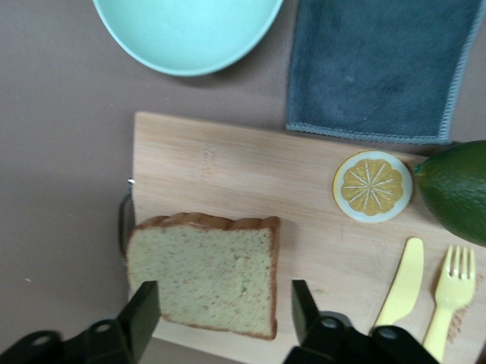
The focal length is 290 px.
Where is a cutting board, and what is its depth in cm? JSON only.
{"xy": [196, 166], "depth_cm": 25.7}
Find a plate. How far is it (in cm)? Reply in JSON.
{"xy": [178, 37], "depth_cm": 22.4}
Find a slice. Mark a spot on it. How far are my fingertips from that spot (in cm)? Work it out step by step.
Where the fingertips would meet: pixel (225, 290), depth ~ 16.4 cm
Slice: pixel (211, 263), depth ~ 26.1 cm
Ahead = object depth - fingertip depth = 26.1 - 16.4 = 9.7 cm
Right of the fingertips ~ -1.9 cm
Down from the fingertips ~ 1.2 cm
Straight-line distance = sqrt(ahead**2 + right**2 + down**2) = sqrt(9.7**2 + (-1.9)**2 + 1.2**2) = 10.0 cm
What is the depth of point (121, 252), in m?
0.313
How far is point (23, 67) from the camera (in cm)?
27.8
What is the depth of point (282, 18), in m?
0.225
